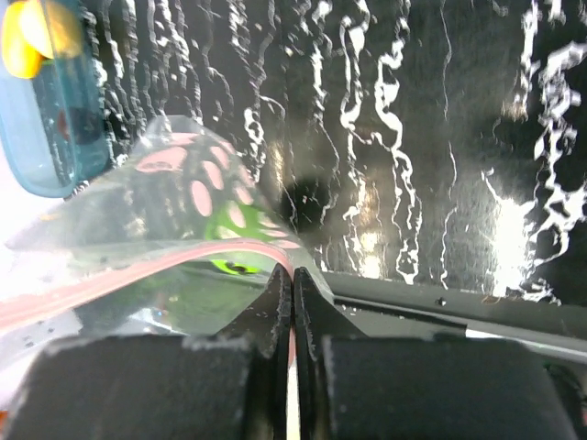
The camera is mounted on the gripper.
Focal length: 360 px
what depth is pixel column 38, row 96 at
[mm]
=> About 690 mm
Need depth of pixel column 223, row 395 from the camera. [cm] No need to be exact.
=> About 3 cm
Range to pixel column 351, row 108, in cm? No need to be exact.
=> About 37 cm
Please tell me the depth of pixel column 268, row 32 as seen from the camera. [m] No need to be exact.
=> About 0.40 m
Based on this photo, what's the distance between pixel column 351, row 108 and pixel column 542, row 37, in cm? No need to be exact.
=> About 17 cm
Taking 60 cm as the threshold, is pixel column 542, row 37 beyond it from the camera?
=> No
